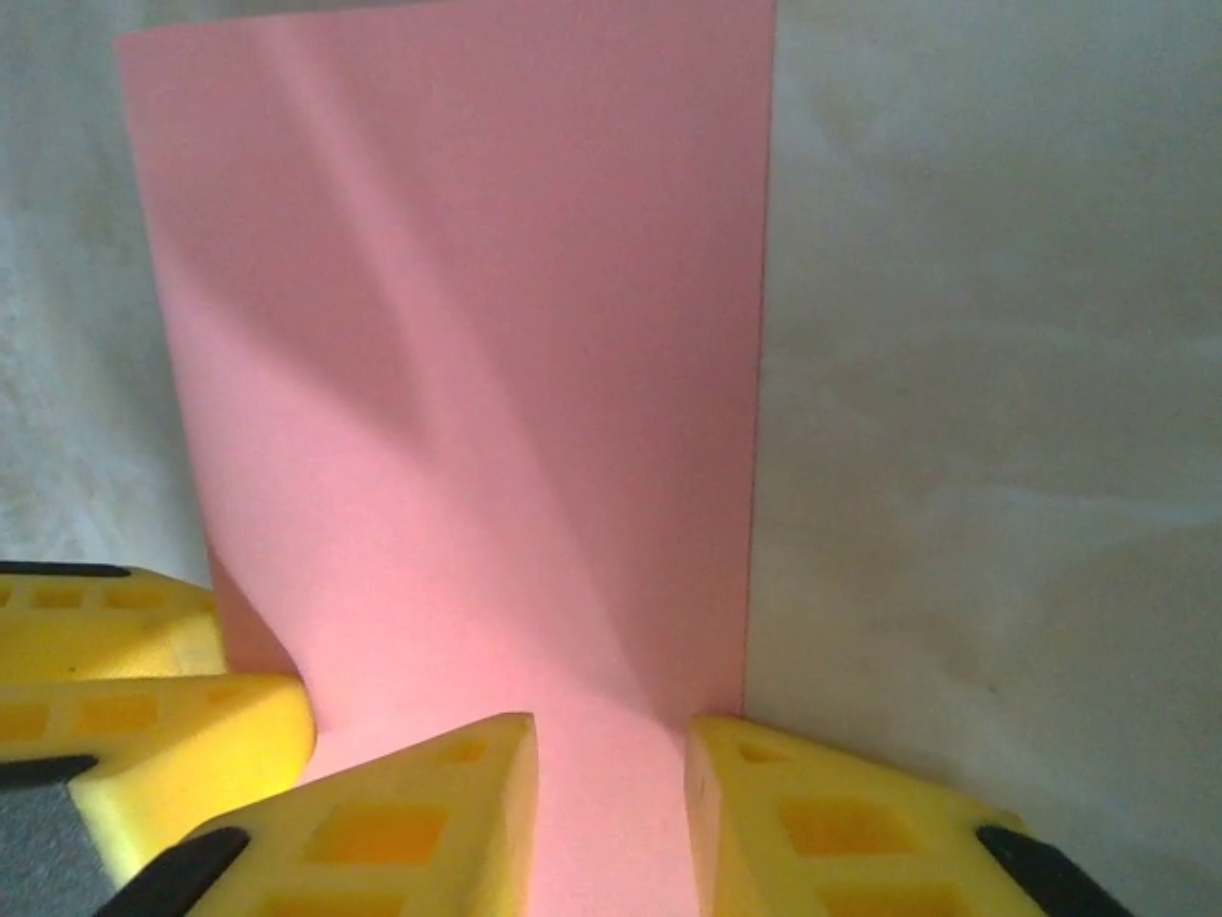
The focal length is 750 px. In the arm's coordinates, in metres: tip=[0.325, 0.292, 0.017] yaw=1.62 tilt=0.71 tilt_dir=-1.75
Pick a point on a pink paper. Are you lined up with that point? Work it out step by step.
Pink paper: pixel (455, 234)
Going straight down, the gripper lands at: (640, 731)
Error right in the image ~ -0.027 m
Error up in the image ~ 0.061 m
Image right, in the arm's axes = (cos(yaw), sin(yaw)) = (cos(1.62), sin(1.62)) = (-0.049, 0.999)
Image up, in the arm's axes = (-sin(yaw), cos(yaw)) = (-0.999, -0.049)
Move = error right * image right + error up * image up = -0.027 * (-0.049, 0.999) + 0.061 * (-0.999, -0.049) = (-0.060, -0.030) m
Goal = tip + move = (0.325, 0.292) + (-0.060, -0.030) = (0.265, 0.262) m
Distance to move = sqrt((-0.060)**2 + (-0.030)**2) = 0.067 m
Lined up (within 0.02 m)? 0.067 >= 0.02, so no
